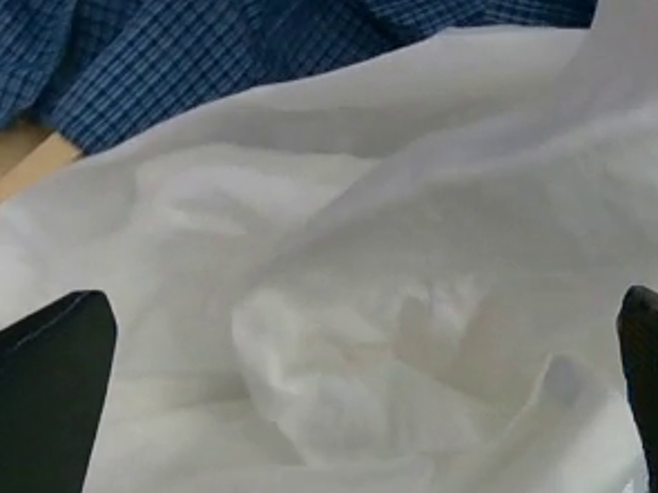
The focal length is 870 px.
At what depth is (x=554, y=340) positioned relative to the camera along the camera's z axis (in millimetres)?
204

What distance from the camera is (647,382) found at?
0.440 ft

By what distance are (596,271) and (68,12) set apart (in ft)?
1.07

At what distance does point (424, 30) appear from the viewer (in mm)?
463

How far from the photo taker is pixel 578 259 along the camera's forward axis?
18.7 cm

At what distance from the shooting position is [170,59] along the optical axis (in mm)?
410

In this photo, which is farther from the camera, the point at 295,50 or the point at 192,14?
the point at 295,50

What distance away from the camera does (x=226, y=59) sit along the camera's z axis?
42.6 centimetres

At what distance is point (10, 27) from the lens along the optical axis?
1.472 feet

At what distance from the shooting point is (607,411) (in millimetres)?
190

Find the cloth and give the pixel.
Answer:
(384, 311)

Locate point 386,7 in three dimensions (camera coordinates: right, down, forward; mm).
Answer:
(31, -128, 459)

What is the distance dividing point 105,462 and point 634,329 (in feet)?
0.75

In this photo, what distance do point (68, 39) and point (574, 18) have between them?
259 mm

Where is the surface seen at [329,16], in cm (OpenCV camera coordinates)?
(0.0, -13.5, 50.5)

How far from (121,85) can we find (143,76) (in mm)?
12

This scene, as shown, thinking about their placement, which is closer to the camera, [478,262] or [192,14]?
[478,262]

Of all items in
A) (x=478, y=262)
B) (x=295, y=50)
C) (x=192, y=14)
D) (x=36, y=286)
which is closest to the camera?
(x=478, y=262)
